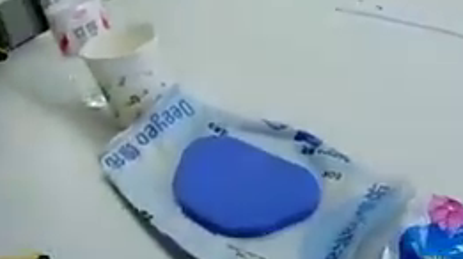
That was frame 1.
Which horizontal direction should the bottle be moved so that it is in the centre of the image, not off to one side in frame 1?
right
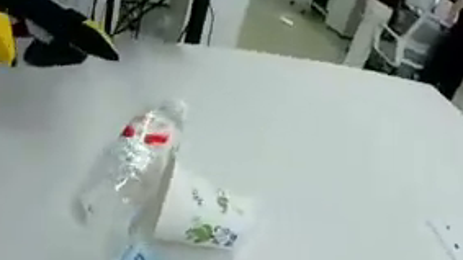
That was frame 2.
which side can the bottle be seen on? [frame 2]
left
